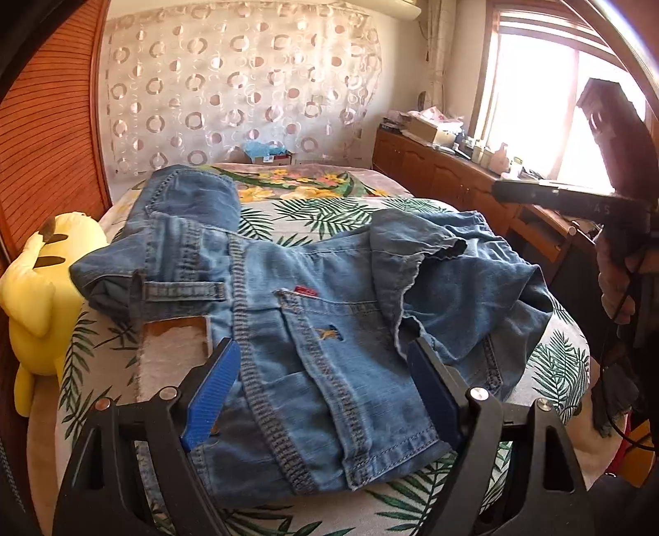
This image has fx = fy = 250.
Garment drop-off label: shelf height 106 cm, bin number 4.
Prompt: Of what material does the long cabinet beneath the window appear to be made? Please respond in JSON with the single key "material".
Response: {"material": "wood"}

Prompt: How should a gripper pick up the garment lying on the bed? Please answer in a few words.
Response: Pinch a raised fold, then lift slowly.

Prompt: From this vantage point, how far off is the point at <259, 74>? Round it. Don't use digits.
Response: One hundred thirty-nine centimetres.

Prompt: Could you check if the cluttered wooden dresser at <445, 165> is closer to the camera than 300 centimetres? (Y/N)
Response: Y.

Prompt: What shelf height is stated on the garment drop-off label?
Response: The stated shelf height is 106 cm.

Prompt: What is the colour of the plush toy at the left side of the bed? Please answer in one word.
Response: Yellow

